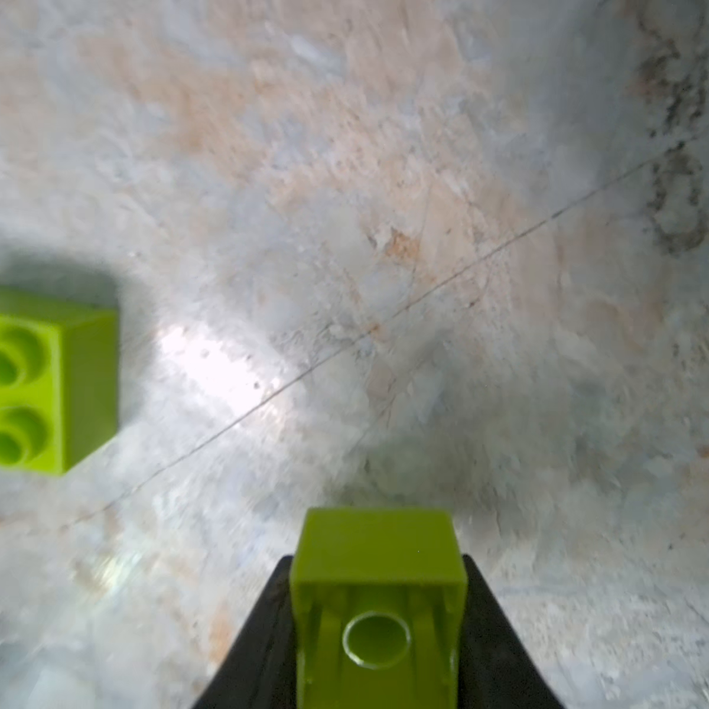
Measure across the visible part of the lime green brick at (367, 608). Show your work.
Actual span ≈ 3.3 cm
Opposite edges: (293, 608), (464, 608)
Span in the image = 464 - 293 = 171 px
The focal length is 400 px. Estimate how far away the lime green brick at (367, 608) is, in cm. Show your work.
Depth = focal length × actual span / span in the image = 400 × 3.3 / 171 = 7.7 cm
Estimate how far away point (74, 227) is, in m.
0.088
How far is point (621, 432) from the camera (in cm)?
10.2
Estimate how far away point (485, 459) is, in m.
0.103
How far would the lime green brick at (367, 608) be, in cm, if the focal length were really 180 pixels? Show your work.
Depth = focal length × actual span / span in the image = 180 × 3.3 / 171 = 3.5 cm
